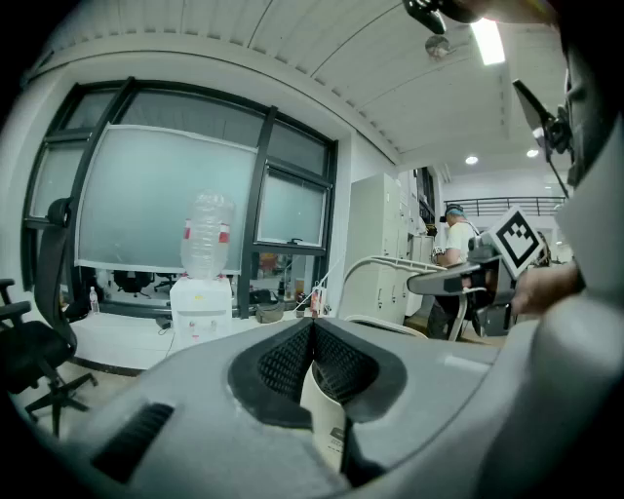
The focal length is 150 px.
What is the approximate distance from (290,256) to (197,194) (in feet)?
4.098

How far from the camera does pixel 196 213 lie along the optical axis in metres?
0.581

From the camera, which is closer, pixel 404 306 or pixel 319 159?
pixel 404 306

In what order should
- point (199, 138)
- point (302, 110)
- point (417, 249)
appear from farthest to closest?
point (417, 249)
point (302, 110)
point (199, 138)

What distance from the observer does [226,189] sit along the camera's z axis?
114.7cm

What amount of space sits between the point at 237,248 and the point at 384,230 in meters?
1.328

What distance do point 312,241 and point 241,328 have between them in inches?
45.65

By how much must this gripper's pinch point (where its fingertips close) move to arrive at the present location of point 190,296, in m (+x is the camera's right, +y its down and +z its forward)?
(-0.571, 0.181, 0.442)

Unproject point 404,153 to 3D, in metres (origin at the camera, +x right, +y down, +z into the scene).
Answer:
(1.683, -1.694, 2.142)

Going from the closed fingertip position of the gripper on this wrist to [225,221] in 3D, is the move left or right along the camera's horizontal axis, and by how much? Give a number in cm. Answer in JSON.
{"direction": "left", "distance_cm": 45.4}

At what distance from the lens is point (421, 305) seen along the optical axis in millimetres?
2018

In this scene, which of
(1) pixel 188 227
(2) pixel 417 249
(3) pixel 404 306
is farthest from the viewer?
(2) pixel 417 249

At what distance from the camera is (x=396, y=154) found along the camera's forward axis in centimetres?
214.4

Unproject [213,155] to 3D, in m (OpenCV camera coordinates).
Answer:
(-0.875, -0.814, 1.041)

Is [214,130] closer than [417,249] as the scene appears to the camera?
Yes

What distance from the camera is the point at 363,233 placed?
4.538 feet

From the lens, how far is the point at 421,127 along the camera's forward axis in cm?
145.9

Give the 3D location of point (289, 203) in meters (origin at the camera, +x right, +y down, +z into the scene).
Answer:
(-0.237, -0.465, 1.523)

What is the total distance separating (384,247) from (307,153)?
143.9 cm

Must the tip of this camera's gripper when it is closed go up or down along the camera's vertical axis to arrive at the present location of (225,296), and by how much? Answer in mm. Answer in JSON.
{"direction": "down", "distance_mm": 197}

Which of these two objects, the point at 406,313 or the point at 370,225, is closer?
the point at 370,225

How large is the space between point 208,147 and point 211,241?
1.032 m

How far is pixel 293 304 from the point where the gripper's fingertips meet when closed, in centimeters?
162.5

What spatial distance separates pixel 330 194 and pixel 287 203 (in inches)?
22.77

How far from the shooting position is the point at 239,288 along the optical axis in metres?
1.225

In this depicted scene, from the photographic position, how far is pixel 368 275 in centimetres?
128.3

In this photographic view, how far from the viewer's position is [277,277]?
1.702 m
